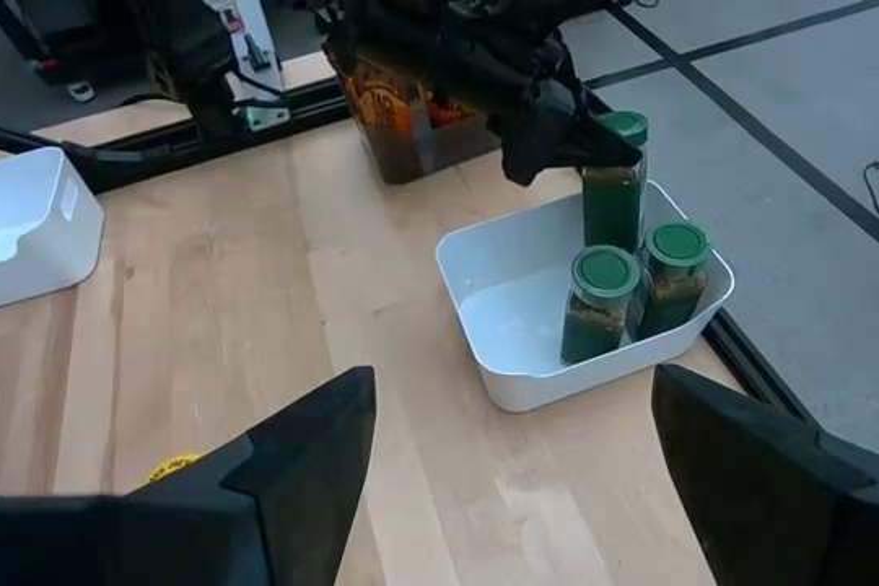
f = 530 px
Question: How far does the camera sit from the green lid at (627, 122)?
Answer: roughly 37.9 cm

Question: Which lies at a shorter distance from the camera: the white tray at (503, 258) or the green-lidded jar at (604, 269)?
Answer: the green-lidded jar

Question: Could you tell me whether the green-lidded jar at (604, 269) would fit into a gap 2 cm wide?
Answer: no

